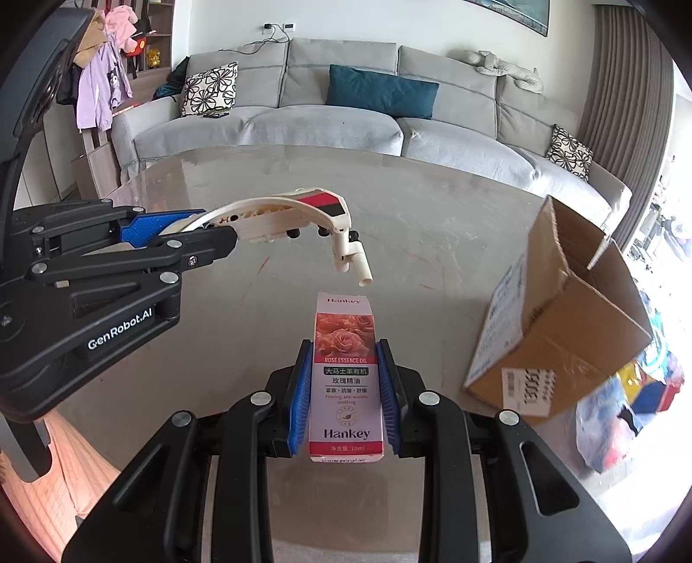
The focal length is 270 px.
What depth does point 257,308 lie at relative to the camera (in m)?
0.232

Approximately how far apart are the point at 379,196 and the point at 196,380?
363 mm

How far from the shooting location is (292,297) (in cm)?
24.5

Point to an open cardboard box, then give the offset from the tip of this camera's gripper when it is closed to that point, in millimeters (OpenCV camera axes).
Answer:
(558, 312), offset (107, -22, -26)

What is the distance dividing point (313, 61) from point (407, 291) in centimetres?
180.5

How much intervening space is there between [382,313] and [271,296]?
10.5cm

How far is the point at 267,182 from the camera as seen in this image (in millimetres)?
428

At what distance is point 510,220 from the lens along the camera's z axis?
1.379 feet

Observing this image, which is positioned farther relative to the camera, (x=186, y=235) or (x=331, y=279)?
(x=331, y=279)

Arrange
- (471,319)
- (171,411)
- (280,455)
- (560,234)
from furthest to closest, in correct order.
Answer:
(471,319) → (560,234) → (171,411) → (280,455)

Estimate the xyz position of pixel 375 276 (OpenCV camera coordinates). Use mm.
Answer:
(30, -8, 274)

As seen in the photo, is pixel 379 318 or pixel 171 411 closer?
pixel 171 411

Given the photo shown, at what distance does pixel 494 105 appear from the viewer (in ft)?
4.353

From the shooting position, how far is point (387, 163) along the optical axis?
0.541 metres

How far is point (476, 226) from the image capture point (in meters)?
0.381

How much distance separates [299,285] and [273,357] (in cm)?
8.2

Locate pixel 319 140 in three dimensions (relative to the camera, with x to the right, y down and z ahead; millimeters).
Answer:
(-119, -654, 1082)

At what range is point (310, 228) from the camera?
0.330 metres
